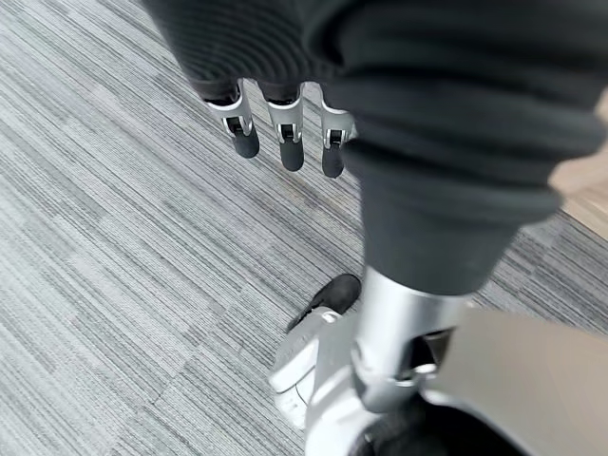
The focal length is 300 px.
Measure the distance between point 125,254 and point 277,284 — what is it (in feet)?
1.133

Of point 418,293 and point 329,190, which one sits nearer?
point 418,293

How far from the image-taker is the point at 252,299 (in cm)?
62.9

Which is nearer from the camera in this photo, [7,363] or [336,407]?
[336,407]

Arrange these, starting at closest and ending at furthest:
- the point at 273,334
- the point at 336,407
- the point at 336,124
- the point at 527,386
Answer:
the point at 527,386, the point at 336,407, the point at 336,124, the point at 273,334

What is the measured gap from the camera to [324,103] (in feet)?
0.452

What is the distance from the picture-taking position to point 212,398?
605 millimetres

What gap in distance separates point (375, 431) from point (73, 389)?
0.764 metres

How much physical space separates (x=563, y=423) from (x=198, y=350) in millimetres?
640

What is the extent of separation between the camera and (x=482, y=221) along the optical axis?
0.062 meters

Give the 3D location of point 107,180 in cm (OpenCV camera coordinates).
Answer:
(-46.7, -14.5, 69.1)

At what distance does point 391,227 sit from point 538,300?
0.684 meters

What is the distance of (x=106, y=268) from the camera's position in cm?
65.8

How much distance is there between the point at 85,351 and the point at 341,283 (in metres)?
0.561

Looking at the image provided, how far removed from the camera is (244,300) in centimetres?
63.0

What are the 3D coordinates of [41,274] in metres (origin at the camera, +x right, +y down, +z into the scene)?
(-0.599, 0.067, 0.665)

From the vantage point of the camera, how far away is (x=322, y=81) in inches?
2.89

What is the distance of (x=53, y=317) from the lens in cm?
64.9

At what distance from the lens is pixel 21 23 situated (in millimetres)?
780

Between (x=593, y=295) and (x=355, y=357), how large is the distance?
0.726m

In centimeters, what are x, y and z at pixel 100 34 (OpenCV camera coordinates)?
(-53.5, -53.2, 75.7)

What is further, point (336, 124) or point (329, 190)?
point (329, 190)

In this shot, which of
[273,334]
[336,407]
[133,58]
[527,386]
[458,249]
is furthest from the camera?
[133,58]
